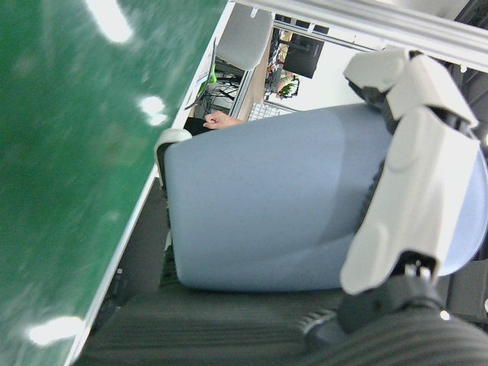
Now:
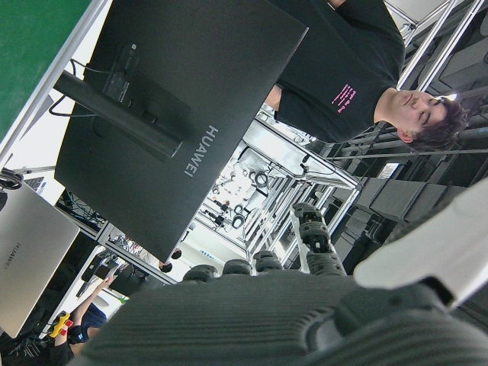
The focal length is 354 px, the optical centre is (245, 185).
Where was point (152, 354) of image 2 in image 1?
on the gripper
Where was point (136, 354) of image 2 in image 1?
on the gripper
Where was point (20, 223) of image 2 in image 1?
out of view
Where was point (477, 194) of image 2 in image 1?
moved
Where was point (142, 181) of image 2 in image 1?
out of view
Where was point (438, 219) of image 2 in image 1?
on the gripper
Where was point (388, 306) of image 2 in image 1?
on the gripper
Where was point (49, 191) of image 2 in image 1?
out of view
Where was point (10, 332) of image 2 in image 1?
out of view
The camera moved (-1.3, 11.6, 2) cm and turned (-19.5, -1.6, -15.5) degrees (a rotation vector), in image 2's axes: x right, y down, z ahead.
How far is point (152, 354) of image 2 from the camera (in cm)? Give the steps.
Match in image 1: it moves with the camera, so can't triangulate
Depth by eye ≈ 7.5 cm
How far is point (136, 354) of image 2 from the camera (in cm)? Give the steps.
Match in image 1: it moves with the camera, so can't triangulate
Depth by eye ≈ 7.5 cm
